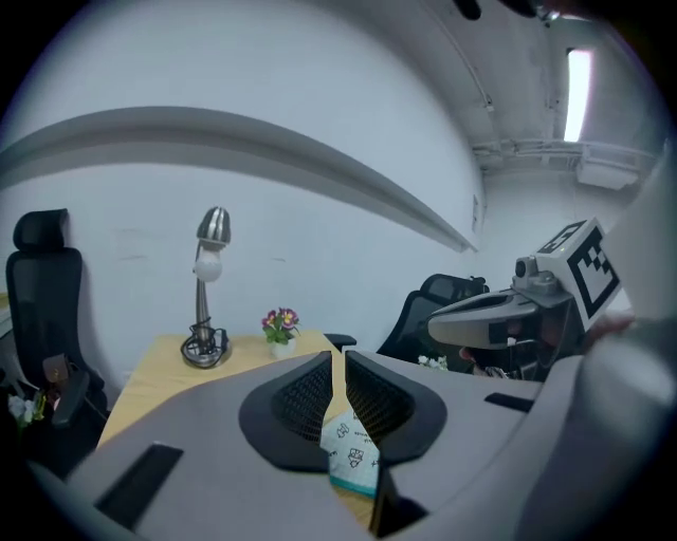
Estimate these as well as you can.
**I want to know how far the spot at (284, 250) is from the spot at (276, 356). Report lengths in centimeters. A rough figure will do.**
46

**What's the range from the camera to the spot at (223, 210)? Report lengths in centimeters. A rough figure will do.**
24

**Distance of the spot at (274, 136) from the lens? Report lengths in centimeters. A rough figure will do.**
51

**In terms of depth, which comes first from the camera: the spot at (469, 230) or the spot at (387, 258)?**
spot at (387, 258)

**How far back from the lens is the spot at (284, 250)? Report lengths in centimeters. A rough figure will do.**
72

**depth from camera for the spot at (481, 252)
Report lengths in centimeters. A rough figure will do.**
248

